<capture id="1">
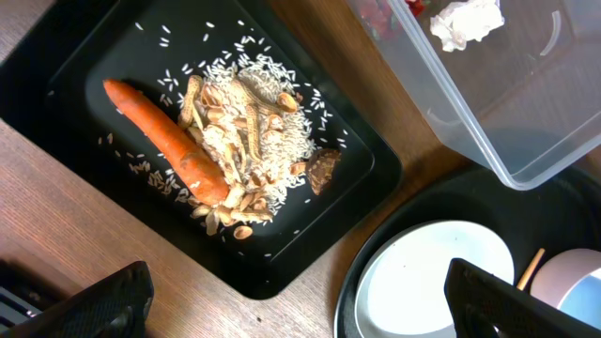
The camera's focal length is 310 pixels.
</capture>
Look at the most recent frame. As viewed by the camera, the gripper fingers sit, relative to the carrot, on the right.
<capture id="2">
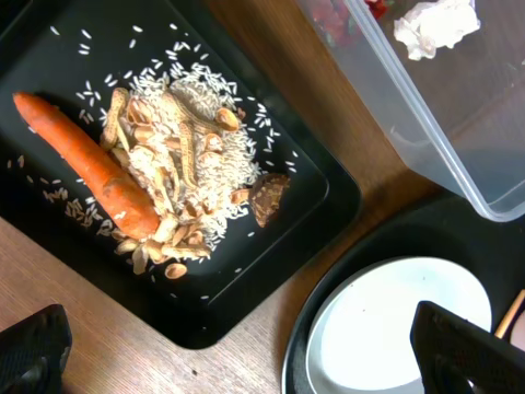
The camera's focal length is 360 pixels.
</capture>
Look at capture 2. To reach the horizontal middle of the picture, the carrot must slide right.
